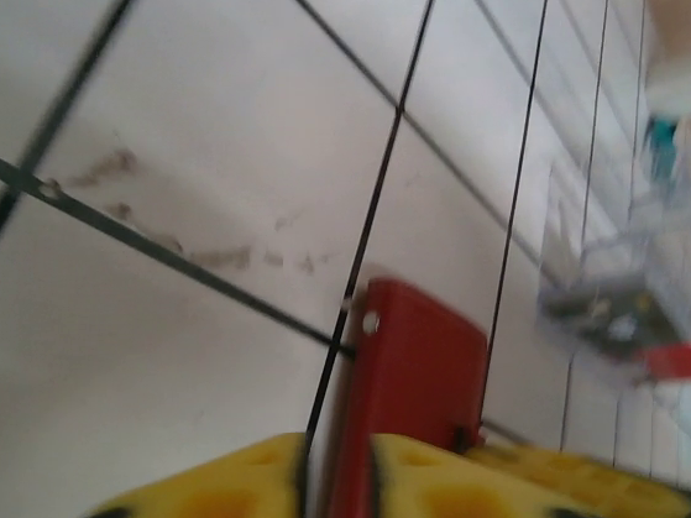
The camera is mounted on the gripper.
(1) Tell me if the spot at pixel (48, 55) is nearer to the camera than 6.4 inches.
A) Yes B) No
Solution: A) Yes
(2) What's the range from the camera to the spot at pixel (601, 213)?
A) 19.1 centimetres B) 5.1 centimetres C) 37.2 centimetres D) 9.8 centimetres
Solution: C) 37.2 centimetres
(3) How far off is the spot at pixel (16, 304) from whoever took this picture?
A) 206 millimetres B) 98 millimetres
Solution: B) 98 millimetres
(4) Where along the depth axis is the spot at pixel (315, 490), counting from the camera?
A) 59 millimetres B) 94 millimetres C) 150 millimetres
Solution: C) 150 millimetres
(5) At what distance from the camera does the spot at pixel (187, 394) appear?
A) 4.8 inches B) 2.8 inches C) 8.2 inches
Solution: A) 4.8 inches
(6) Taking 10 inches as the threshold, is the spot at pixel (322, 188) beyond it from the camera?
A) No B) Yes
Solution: A) No
